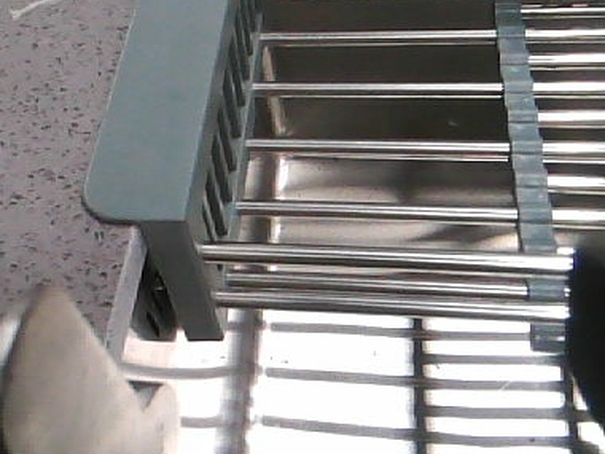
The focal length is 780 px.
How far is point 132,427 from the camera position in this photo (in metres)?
0.140

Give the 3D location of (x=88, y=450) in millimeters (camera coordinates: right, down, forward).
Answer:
(-32, 33, 119)

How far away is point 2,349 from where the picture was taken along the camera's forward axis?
97mm

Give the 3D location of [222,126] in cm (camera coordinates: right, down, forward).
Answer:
(-2.8, -3.5, 27.1)

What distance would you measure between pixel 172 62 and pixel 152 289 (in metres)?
0.073

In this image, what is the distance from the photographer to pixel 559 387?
43.0 centimetres

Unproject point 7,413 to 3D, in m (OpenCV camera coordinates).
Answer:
(-0.034, 0.021, 0.090)

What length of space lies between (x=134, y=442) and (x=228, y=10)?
0.168 m

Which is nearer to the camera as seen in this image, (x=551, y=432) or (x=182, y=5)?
(x=182, y=5)

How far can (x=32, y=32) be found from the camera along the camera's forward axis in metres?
0.292

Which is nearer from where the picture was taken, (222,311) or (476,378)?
(222,311)

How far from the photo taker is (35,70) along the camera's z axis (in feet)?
0.923

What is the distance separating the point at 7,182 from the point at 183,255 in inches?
2.59

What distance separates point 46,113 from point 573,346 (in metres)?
0.206

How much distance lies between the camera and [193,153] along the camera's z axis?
23.6 centimetres

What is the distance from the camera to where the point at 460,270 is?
291 millimetres

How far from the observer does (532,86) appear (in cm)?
35.7

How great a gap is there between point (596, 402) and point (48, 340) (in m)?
0.075

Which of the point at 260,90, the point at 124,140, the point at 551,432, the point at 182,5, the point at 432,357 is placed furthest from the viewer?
the point at 432,357

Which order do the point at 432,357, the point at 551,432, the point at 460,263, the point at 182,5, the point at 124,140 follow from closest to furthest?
1. the point at 124,140
2. the point at 182,5
3. the point at 460,263
4. the point at 551,432
5. the point at 432,357

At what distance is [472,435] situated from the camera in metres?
0.419
